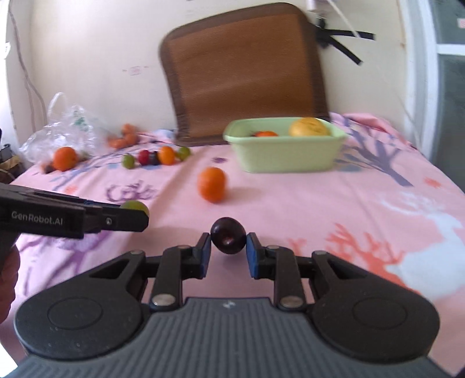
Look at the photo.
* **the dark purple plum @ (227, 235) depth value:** 13.7 cm
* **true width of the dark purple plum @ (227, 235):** 2.5 cm
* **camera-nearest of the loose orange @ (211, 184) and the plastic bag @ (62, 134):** The loose orange
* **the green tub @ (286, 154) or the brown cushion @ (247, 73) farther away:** The brown cushion
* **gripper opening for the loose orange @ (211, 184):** 3.2 cm
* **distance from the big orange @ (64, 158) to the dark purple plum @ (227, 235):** 50.9 cm
